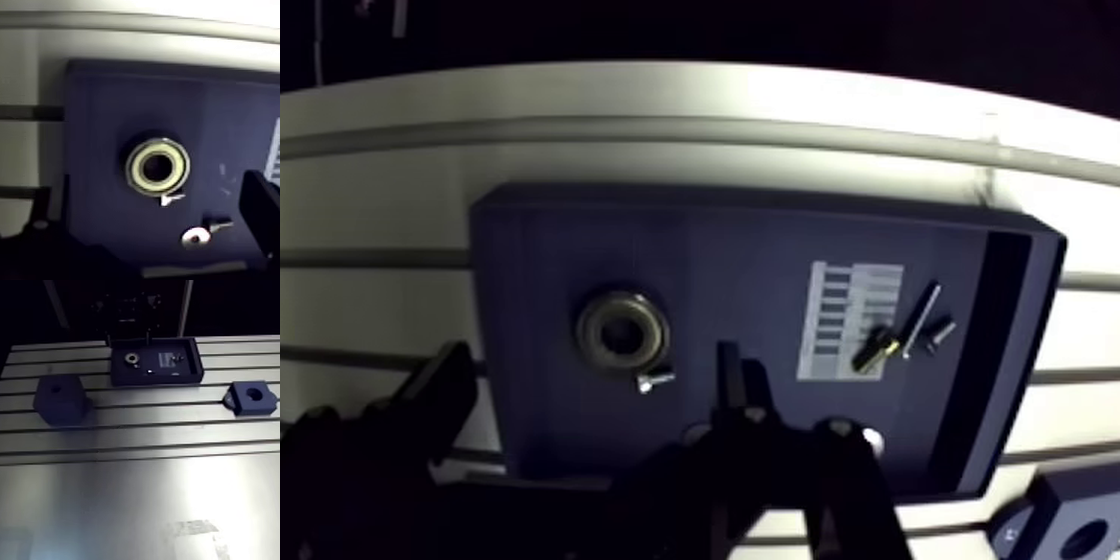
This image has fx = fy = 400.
[request] Which is the more distant of the rectangular tray at <222, 113> and the point at <171, 267>?
[reply] the point at <171, 267>
[request] Quick one: depth of the point at <267, 55>, in centimeters?
[reply] 20.9 cm
[request] Please estimate how far the rectangular tray at <222, 113> lies from the point at <129, 156>. Give it in centimeters.
[reply] 5.6 cm
[request] Which one's nearer, the point at <89, 222> or the point at <190, 6>?
[reply] the point at <190, 6>
